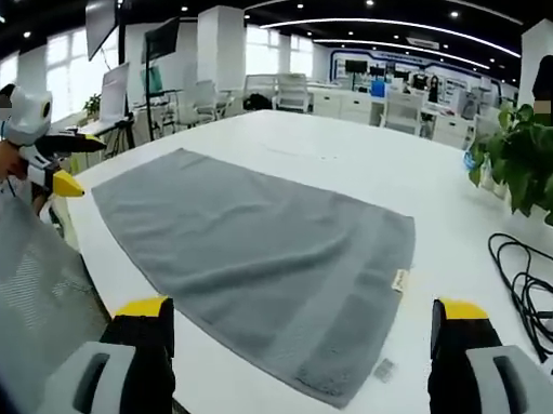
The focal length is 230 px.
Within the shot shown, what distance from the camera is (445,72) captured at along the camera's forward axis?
4457 mm

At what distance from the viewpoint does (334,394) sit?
0.502 feet

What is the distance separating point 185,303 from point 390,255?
0.946ft

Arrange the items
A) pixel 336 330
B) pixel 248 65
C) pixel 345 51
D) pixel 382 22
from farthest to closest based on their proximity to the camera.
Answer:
pixel 345 51 > pixel 248 65 > pixel 382 22 > pixel 336 330

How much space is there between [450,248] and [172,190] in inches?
22.55

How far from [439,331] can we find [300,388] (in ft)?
0.518

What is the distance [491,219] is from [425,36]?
6.340 m

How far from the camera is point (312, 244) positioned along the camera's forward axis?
0.334 m

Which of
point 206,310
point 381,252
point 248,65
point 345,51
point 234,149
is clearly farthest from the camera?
point 345,51

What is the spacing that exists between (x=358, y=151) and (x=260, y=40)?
6.247m

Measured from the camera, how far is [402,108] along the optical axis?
222.5cm

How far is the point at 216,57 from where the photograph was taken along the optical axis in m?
3.639

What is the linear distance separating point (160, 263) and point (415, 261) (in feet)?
1.234

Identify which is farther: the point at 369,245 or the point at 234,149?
the point at 234,149

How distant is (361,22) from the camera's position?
13.551 feet

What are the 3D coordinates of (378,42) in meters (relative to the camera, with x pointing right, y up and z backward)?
(2.885, 4.871, -4.964)

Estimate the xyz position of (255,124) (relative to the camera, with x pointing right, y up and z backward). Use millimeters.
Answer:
(-99, 380, -1013)

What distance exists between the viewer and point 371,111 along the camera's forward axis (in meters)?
2.441

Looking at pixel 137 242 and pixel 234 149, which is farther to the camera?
pixel 234 149

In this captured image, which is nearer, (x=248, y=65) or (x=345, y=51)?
(x=248, y=65)

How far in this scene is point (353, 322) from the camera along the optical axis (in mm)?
221

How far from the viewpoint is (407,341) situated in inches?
7.41

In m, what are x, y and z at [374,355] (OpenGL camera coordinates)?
(0.096, -0.153, -0.182)
